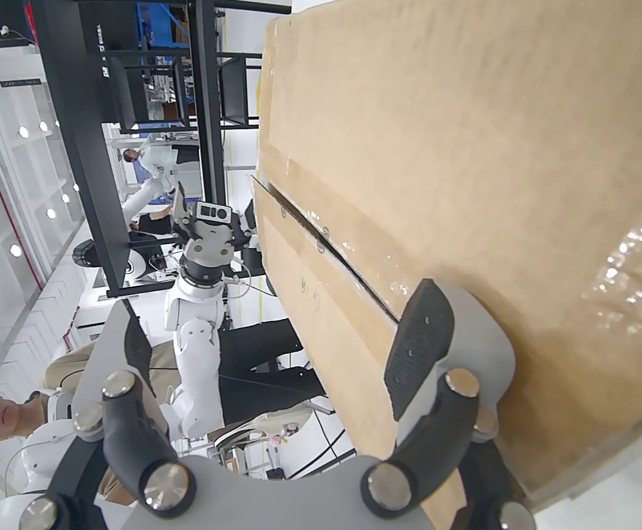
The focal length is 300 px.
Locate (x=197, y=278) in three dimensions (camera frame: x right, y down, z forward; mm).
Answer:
(-195, 26, 452)

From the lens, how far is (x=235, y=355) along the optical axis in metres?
0.95

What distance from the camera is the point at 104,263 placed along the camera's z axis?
74.5 cm

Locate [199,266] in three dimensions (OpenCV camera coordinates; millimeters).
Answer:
(-186, 7, 437)

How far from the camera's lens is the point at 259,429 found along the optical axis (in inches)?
53.44

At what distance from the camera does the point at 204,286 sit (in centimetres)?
46.5

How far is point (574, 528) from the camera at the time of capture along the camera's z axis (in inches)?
8.85

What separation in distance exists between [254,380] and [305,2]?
3.125ft

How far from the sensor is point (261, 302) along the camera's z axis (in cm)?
264.7

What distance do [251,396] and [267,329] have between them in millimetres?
223

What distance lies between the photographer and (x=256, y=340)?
0.99 meters

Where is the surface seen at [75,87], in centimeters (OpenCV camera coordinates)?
(-59.8, -43.3, 64.8)

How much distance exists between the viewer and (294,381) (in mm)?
999

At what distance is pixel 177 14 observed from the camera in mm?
2976
